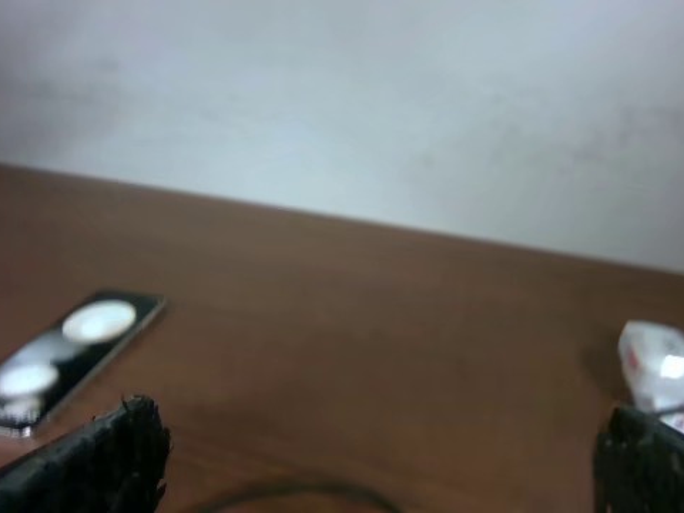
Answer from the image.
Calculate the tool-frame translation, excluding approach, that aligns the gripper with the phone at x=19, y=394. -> left by 26.2 centimeters and down by 15.3 centimeters
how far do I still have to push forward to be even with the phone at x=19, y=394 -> 18.0 centimeters
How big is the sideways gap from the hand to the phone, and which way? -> left by 26.2 centimeters
